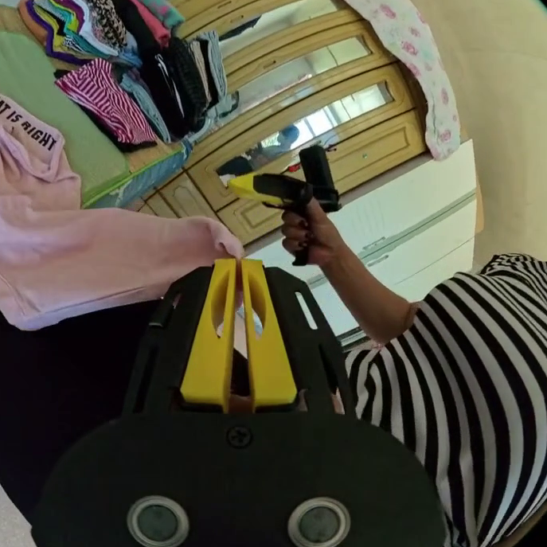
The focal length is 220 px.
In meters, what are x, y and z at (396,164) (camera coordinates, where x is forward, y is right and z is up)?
(1.763, 1.158, 0.970)

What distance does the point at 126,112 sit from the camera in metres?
0.647

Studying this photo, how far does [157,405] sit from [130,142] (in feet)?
2.869

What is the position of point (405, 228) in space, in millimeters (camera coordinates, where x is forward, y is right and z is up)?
(2027, 1330, 436)

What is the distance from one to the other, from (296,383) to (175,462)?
4.3cm

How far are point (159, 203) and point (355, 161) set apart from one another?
67.45 inches

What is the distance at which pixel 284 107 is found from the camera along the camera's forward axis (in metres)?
1.412

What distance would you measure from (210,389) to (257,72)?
6.196 ft

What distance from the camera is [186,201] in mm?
1733

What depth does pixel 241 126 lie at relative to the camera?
1.459 m

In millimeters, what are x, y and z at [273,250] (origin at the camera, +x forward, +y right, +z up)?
(2015, 2, 208)

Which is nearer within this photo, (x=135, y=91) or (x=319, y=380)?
(x=319, y=380)

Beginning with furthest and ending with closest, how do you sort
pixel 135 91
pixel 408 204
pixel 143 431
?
1. pixel 408 204
2. pixel 135 91
3. pixel 143 431

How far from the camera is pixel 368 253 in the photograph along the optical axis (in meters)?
2.157

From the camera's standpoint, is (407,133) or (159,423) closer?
(159,423)

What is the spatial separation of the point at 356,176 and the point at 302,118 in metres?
0.675

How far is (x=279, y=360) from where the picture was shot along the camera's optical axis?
0.074 metres

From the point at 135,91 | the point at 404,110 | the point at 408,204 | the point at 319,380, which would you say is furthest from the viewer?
the point at 408,204

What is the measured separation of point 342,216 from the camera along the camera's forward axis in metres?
1.884

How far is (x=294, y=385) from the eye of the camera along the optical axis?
2.63 inches

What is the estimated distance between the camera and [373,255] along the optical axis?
217.6 centimetres

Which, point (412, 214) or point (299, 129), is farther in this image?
point (412, 214)
